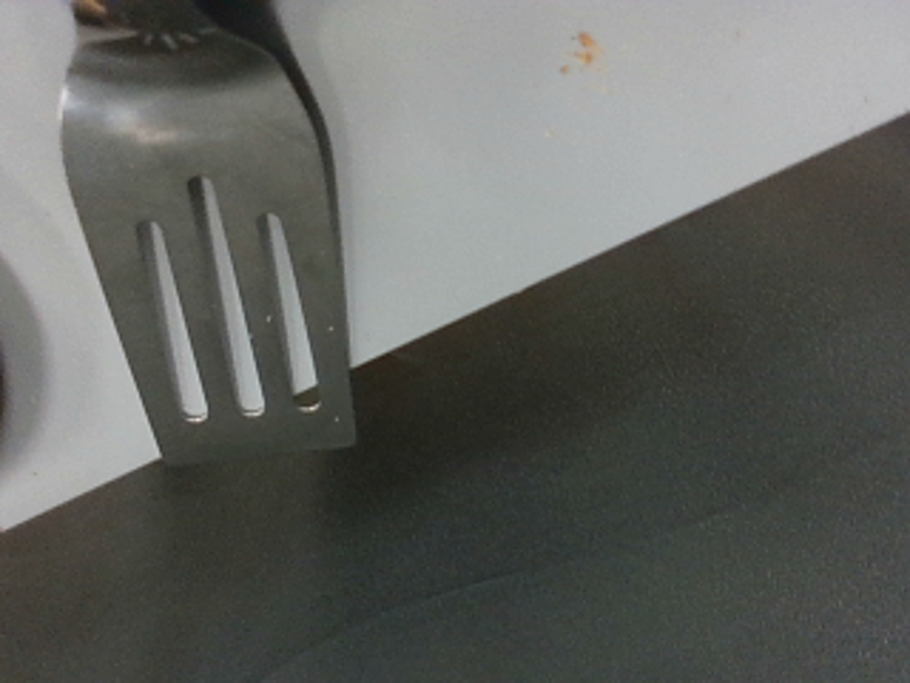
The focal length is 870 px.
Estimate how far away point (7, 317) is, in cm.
16.3
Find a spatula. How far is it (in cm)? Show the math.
Position in the image: (194, 149)
Edge pixels: (89, 241), (334, 208)
Size in the image = √((334 − 89)² + (241 − 208)²) = 247 px
Real size ≈ 4.3 cm
Distance = focal length × real size / size in the image = 870 × 4.3 / 247 = 15.1 cm
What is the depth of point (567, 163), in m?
0.157
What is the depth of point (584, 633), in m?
0.283
